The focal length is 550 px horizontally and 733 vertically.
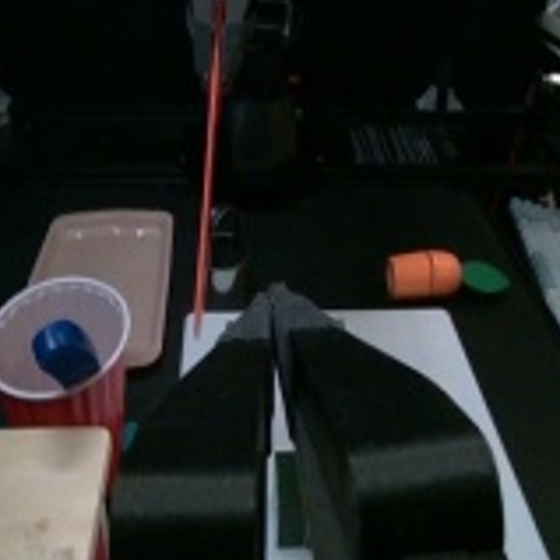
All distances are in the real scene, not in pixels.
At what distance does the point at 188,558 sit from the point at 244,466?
0.037 feet

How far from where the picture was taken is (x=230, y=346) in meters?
0.112

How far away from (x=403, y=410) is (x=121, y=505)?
0.042m

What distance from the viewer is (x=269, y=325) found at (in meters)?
0.122

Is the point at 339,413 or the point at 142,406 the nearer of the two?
the point at 339,413

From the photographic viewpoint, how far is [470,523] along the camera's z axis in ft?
0.240

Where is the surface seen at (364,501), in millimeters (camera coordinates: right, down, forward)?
(11, 21, 72)

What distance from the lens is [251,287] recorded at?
1.819 feet

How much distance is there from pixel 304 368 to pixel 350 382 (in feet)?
0.036

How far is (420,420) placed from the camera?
8.1 centimetres

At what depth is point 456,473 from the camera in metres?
0.074

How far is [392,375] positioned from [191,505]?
0.131 feet

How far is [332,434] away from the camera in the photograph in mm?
82

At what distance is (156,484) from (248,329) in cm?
4.9

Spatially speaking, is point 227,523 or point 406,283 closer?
point 227,523

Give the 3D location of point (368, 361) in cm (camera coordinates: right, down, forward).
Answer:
(1.6, 1.1, 10.1)

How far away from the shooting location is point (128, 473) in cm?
7.5

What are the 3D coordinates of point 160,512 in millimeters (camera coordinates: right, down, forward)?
(-16, 23, 72)

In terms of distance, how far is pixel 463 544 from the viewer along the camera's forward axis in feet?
0.240
